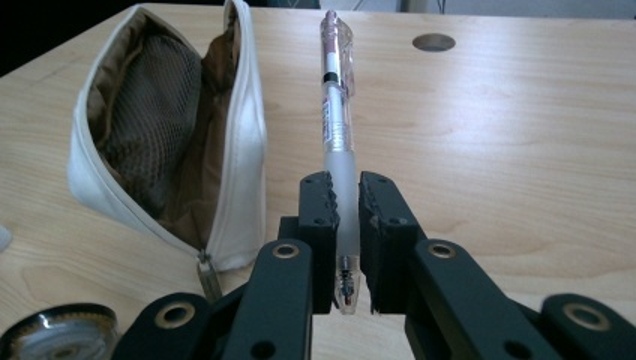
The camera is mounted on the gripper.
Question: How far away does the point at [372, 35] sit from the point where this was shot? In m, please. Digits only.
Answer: 0.421

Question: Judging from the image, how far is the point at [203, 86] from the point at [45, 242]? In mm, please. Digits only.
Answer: 180

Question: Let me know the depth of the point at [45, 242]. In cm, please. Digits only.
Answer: 24.4

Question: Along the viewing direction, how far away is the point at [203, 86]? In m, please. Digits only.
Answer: 0.312

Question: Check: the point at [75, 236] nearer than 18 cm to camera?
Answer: Nope

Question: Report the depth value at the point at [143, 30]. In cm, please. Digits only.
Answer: 25.9

